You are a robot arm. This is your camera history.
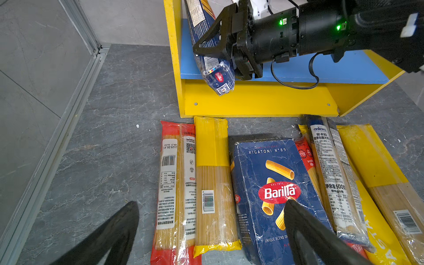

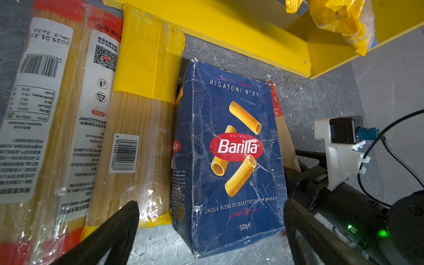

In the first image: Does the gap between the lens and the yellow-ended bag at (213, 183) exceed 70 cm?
no

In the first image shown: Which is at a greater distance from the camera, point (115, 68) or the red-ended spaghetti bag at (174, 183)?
point (115, 68)

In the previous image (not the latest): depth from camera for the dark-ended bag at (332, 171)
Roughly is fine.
roughly 32 cm

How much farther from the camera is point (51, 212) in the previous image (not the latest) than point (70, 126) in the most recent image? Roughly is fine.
14 cm

